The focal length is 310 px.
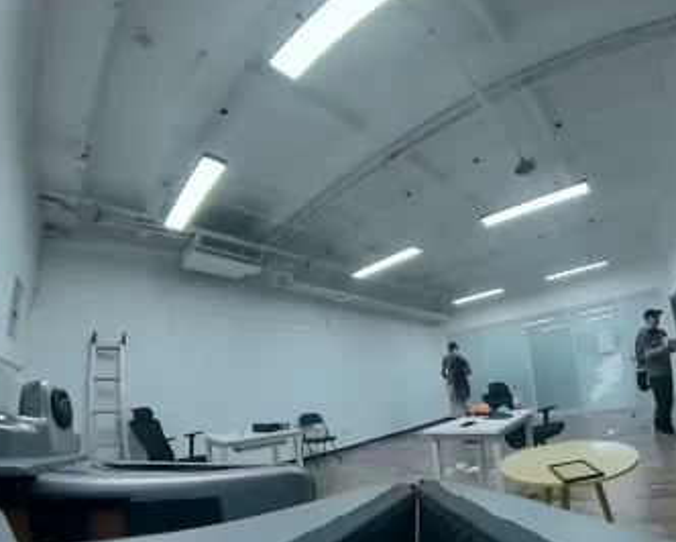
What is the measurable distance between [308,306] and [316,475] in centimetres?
288.6

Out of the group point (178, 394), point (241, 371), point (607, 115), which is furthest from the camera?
point (241, 371)

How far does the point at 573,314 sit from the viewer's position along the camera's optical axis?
5.25m

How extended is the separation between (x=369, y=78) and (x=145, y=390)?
4.28 meters

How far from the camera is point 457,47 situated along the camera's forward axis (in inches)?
84.08

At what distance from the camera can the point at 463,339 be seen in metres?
7.11

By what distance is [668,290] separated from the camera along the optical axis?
3.92 metres

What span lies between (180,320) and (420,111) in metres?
3.96

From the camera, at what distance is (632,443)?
7.319 feet

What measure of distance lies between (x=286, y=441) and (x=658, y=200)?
6.58m

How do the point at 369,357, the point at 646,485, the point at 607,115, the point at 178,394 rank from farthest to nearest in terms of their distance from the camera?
the point at 369,357, the point at 178,394, the point at 607,115, the point at 646,485

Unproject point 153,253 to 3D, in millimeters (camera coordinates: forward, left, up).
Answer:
(4363, 2633, 311)

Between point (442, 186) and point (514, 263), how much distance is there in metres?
3.71

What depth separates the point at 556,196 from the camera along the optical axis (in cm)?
270.3

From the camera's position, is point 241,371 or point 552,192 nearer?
point 552,192

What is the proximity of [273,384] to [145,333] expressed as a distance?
6.561ft

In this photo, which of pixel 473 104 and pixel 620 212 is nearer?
pixel 473 104

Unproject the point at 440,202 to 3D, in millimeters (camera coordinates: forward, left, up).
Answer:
(4489, -1497, 1065)

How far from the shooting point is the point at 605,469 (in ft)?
2.24

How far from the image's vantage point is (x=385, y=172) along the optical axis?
12.794 ft

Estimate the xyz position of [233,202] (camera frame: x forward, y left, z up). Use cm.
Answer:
(405.4, 134.0, 87.7)

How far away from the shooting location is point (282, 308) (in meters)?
5.31

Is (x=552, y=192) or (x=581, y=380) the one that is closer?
(x=552, y=192)
